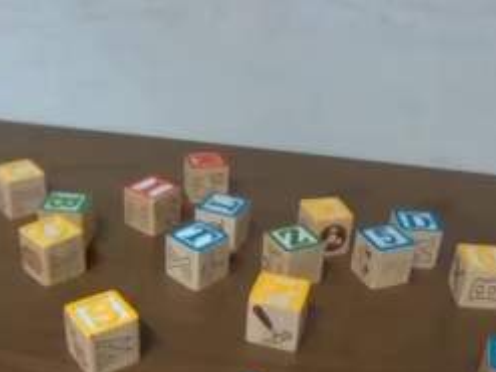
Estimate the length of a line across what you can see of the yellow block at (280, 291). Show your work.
Real span ≈ 3.0 cm
Edge pixels: (254, 286), (306, 296)
Span in the image = √((306 − 254)² + (296 − 286)²) = 53 px
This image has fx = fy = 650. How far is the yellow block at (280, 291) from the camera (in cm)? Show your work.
Distance from the camera = focal length × real span / span in the image = 650 × 3.0 / 53 = 36.8 cm
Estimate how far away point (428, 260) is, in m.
0.46
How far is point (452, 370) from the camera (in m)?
0.37
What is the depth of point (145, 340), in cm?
37.3
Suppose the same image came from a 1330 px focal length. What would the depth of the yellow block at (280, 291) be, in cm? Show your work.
Distance from the camera = focal length × real span / span in the image = 1330 × 3.0 / 53 = 75.3 cm
